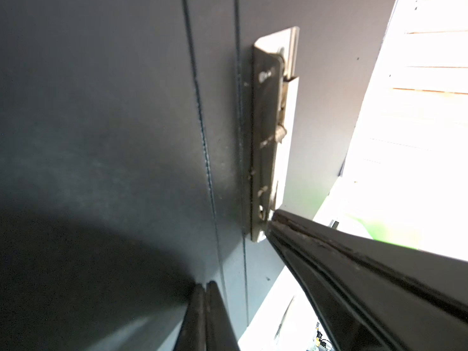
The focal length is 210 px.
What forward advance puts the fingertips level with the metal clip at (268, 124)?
0.016 m
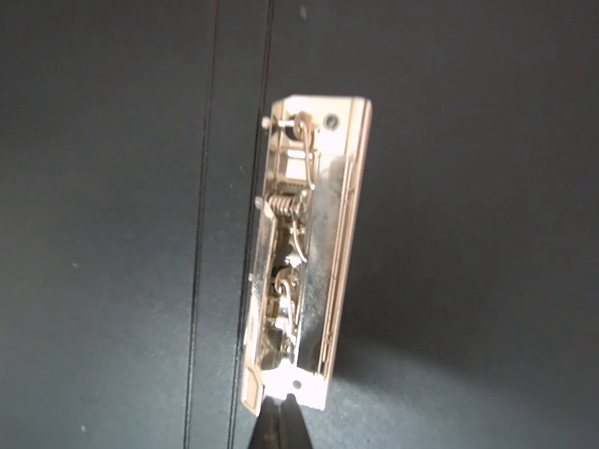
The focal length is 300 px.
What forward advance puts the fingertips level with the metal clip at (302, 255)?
0.028 m
